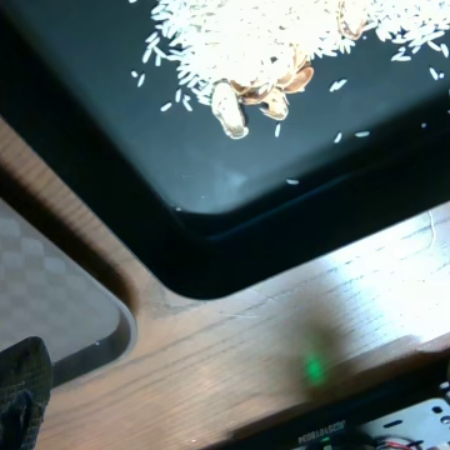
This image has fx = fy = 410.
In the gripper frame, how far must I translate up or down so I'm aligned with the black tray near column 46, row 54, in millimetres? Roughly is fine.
Up by 65mm.
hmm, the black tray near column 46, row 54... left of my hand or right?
Left.
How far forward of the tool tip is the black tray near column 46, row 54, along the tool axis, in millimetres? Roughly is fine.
About 121mm.
